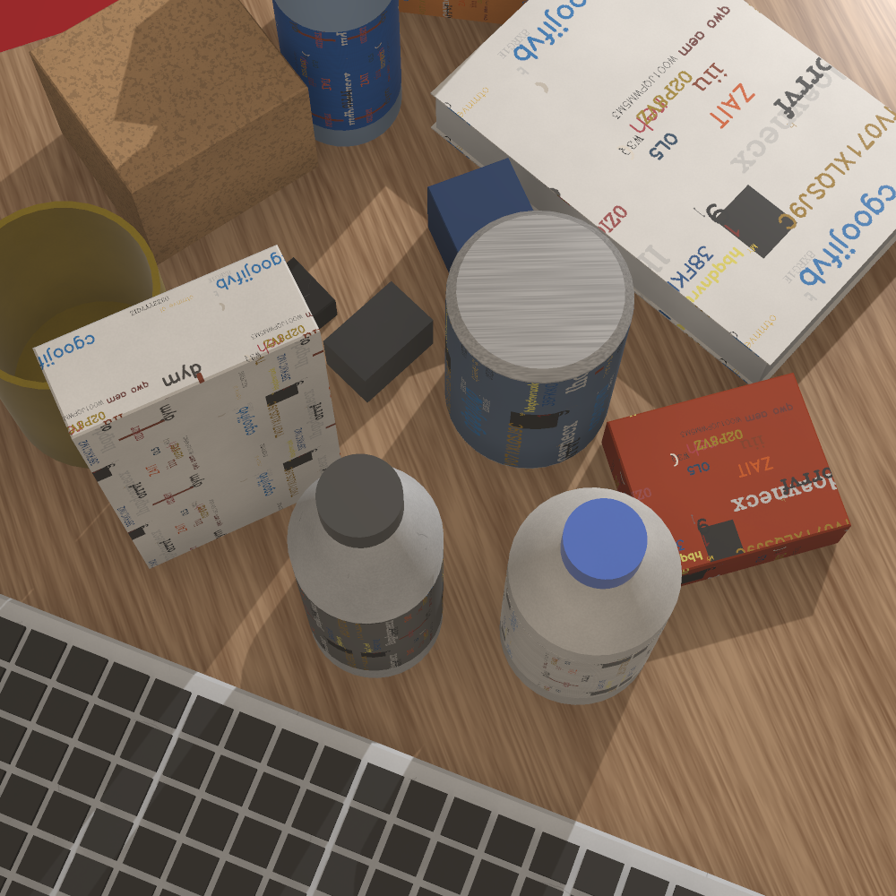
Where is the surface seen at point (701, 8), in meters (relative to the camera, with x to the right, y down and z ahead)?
(0.119, -0.206, 0.795)

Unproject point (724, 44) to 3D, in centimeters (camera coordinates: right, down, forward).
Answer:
(12.9, -18.8, 78.9)

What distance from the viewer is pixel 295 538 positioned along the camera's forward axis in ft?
2.018

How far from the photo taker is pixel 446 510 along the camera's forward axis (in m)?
0.744

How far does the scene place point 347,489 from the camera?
577 mm

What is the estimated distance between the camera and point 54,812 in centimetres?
68.3

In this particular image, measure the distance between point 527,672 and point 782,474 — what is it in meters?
0.139

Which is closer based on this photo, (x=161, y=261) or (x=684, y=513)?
(x=684, y=513)

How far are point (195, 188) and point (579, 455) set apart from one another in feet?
0.678

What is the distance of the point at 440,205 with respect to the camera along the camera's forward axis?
2.464ft

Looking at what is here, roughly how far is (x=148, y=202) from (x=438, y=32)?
184 millimetres

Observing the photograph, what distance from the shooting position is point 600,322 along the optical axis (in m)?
0.655

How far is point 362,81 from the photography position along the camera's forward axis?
755mm

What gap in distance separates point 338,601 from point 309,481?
12.5cm

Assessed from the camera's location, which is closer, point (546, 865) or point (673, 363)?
point (546, 865)

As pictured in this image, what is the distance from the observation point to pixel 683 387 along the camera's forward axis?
2.509 feet

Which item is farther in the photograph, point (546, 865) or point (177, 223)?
point (177, 223)
